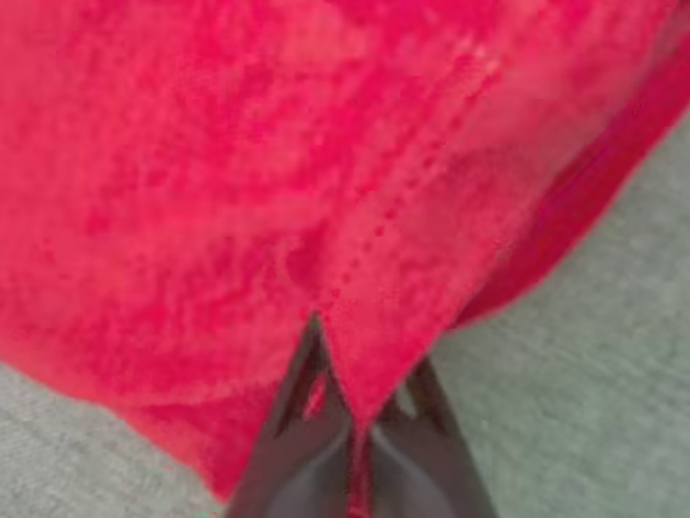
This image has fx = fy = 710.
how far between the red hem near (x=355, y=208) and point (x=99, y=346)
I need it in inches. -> 2
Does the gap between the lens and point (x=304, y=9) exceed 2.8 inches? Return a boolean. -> true
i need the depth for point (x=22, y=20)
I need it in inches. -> 4
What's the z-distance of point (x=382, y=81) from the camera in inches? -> 4
